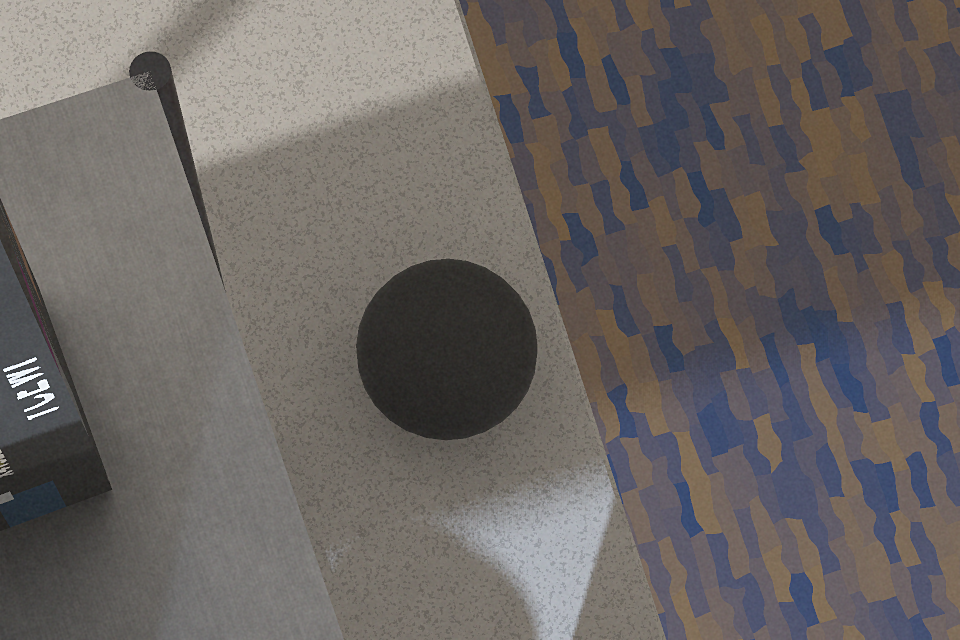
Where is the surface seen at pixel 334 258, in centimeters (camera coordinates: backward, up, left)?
(-126.2, 2.3, 5.5)

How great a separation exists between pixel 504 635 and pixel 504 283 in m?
0.130

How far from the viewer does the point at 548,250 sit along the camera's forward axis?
7.142ft

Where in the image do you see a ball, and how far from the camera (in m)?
(446,349), 1.184 m

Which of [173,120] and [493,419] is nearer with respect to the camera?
[173,120]

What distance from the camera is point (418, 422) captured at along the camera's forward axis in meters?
1.200

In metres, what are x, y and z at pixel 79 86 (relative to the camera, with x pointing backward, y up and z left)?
(-1.281, 0.090, 0.155)

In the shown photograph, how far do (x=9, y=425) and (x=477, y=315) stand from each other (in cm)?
46.6

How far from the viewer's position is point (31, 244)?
837 mm

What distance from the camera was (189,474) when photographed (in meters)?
0.820

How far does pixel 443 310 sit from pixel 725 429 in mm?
974

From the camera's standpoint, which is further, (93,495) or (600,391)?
(600,391)

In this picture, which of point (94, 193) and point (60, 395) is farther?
point (94, 193)

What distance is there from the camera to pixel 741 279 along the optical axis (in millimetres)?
2172

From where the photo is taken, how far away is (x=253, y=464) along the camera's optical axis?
0.821 meters

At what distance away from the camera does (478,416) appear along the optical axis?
1198 mm

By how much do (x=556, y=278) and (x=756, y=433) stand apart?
166 mm

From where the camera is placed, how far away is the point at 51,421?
29.31 inches
